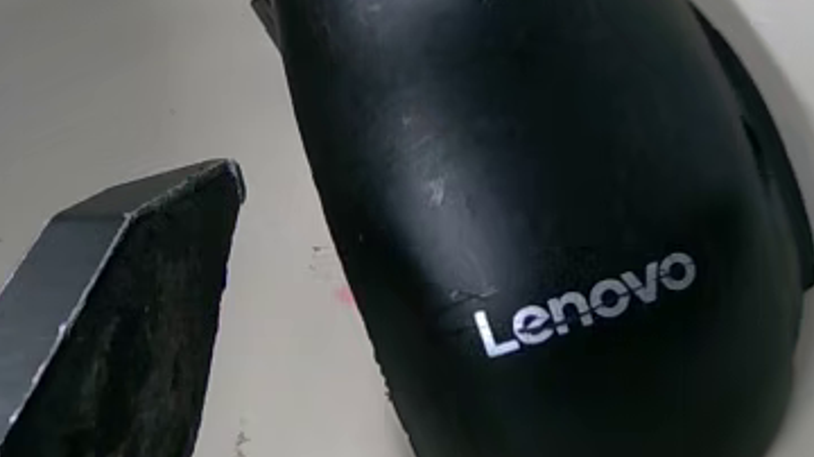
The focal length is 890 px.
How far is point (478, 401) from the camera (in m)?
0.107
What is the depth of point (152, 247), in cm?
7.6
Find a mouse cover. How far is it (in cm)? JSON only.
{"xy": [514, 193], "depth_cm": 11.5}
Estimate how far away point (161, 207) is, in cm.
7.9
